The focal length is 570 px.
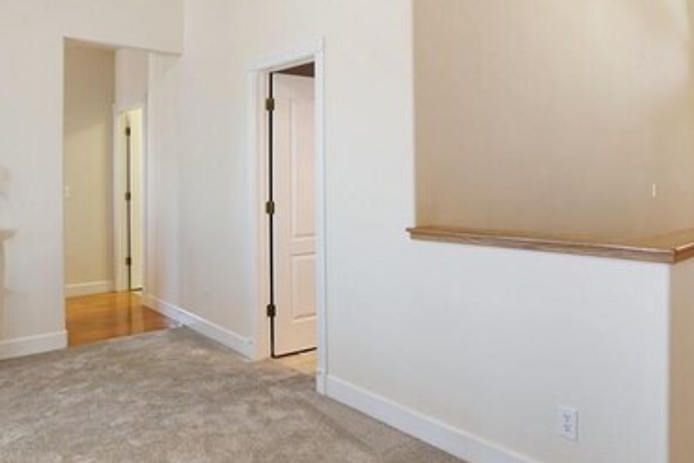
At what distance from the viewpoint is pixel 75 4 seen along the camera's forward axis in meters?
4.33

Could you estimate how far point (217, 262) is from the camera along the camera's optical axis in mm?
4544

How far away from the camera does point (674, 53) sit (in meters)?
5.06

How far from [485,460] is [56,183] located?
3590mm

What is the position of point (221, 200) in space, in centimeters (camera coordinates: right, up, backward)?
(-94, 25, -443)

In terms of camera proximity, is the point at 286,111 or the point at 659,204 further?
the point at 659,204

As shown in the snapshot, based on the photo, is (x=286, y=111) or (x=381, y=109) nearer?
(x=381, y=109)

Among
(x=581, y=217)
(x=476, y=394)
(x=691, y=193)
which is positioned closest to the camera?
(x=476, y=394)

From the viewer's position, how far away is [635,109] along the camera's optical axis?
453 centimetres

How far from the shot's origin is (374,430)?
116 inches

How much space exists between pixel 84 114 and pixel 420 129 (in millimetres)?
4751

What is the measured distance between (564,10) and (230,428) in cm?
329

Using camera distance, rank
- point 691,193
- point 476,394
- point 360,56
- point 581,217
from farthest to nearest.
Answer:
point 691,193 > point 581,217 > point 360,56 > point 476,394

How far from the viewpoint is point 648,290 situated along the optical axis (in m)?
1.90

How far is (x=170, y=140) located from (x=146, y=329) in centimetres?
162

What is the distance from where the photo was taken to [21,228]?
14.1 feet

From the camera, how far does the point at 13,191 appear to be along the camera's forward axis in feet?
13.9

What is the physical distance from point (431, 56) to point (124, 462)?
2.36m

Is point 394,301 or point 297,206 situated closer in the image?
point 394,301

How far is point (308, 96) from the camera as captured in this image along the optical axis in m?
4.11

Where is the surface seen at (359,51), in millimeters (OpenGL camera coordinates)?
(72, 979, -3032)

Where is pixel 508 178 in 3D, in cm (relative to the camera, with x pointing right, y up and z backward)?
(95, 31, -327)

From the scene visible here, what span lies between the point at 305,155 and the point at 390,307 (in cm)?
160
